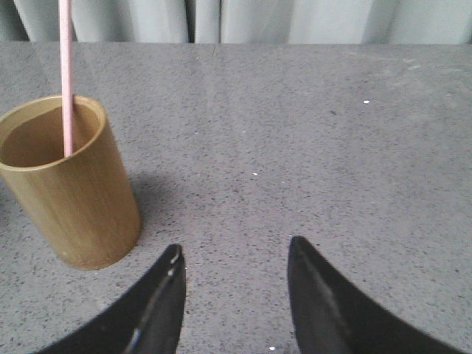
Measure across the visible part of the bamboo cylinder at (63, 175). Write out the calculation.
True span: about 14.4 cm
Edge pixels: (38, 99), (94, 268)
Apparent span = sqrt((94 - 38)^2 + (268 - 99)^2) = 178 px
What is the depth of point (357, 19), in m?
0.584
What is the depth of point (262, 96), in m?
0.500
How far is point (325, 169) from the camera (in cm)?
40.3
